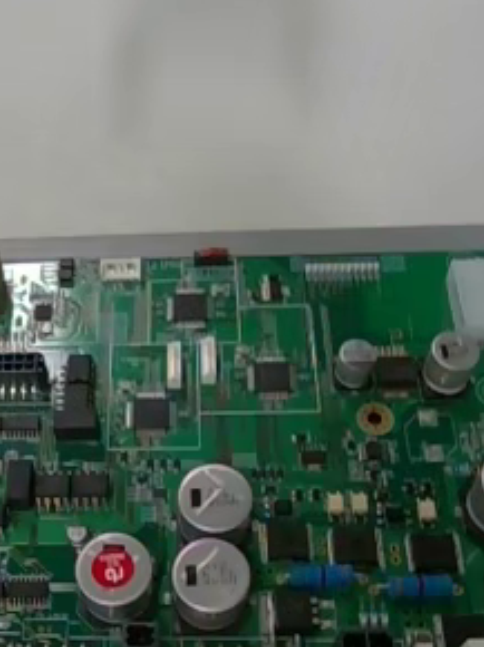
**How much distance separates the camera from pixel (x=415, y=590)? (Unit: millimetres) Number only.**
206

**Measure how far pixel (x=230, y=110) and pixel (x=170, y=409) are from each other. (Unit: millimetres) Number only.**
350

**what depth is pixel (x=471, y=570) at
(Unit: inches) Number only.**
8.4

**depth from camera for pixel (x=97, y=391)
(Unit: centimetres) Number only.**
24.3

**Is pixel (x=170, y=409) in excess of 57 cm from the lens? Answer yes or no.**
no

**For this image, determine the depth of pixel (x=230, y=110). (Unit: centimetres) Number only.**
55.7

